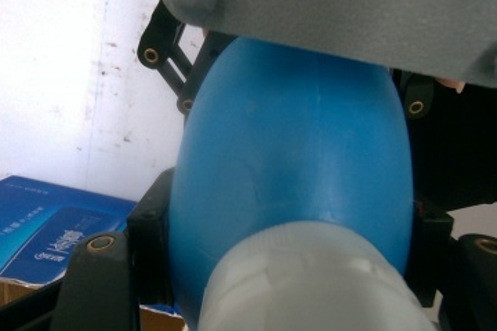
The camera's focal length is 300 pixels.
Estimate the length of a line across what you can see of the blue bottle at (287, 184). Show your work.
Actual size: about 6.1 cm
Edge pixels: (174, 184), (410, 184)
Apparent size = 410 - 174 = 236 px
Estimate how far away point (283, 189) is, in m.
0.066
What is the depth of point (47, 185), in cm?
35.7
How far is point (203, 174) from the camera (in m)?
0.073
